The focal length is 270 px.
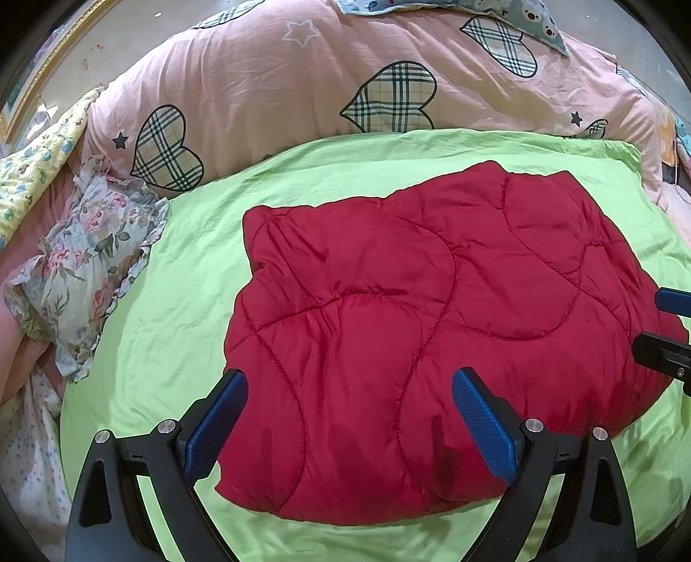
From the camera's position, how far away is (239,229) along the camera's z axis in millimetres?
407

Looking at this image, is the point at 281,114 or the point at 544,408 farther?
the point at 281,114

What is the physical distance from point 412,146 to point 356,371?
17.57 inches

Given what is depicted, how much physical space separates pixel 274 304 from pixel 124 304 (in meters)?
0.40

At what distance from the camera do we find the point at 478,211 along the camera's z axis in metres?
0.23

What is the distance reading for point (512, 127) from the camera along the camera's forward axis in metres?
0.43

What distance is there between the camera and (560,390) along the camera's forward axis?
0.12 m

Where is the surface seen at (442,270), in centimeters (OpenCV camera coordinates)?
(7.9, -1.2, 20.5)

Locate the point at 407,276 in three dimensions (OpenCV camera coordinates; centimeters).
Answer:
(5.0, -0.7, 21.0)

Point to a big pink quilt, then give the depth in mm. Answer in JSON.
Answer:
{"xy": [268, 95], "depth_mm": 424}

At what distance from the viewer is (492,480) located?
11.0cm

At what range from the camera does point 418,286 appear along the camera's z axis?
0.661 ft

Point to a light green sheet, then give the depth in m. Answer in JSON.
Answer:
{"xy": [181, 302], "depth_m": 0.352}

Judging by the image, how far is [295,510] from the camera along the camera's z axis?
5.08 inches

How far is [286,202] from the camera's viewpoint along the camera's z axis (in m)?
0.41

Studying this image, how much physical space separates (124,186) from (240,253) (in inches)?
15.51

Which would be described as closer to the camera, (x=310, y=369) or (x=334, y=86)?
(x=310, y=369)

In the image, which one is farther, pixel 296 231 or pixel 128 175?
pixel 128 175

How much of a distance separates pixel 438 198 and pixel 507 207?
73 millimetres
